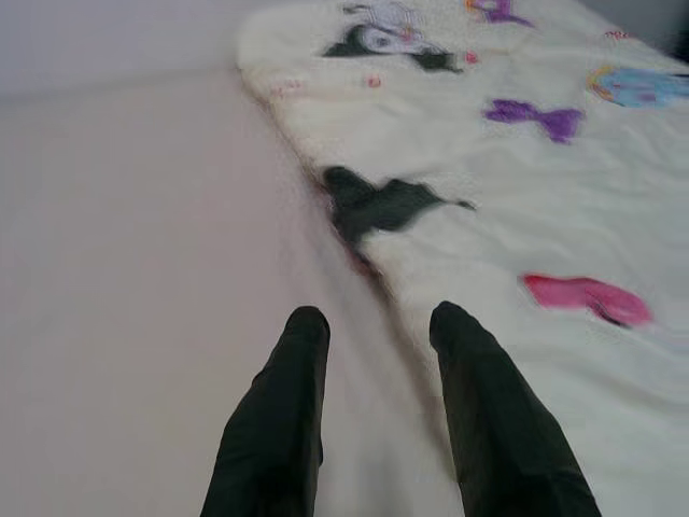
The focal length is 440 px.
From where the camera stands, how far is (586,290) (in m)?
0.273

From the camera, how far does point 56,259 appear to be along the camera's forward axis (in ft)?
1.302

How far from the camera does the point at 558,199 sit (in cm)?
37.1

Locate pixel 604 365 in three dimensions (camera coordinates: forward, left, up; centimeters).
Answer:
(23.3, -13.6, -5.7)

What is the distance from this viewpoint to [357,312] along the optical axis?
34.3 cm

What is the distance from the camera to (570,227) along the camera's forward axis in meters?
0.341

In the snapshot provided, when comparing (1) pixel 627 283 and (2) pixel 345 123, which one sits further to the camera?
(2) pixel 345 123

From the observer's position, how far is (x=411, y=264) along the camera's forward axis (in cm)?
30.1

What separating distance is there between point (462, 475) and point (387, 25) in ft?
2.363

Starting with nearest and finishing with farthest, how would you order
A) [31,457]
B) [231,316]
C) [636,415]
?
[636,415], [31,457], [231,316]

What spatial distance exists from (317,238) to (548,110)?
0.309m

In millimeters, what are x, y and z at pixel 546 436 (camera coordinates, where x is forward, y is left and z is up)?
(65, -29, -26)

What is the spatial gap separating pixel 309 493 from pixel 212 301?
306 mm

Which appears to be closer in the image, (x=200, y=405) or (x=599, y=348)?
(x=599, y=348)

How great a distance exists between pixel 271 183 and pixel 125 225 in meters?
0.150

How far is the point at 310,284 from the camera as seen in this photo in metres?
0.365

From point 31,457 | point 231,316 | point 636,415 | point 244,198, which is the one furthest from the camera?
point 244,198

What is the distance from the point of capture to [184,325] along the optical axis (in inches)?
13.33

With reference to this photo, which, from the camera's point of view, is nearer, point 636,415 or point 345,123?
point 636,415

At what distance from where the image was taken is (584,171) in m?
0.408

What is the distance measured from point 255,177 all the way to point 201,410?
0.888ft

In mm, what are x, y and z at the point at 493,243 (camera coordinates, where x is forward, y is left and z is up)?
(324, -107, 10)

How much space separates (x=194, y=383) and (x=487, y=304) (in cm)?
20.1
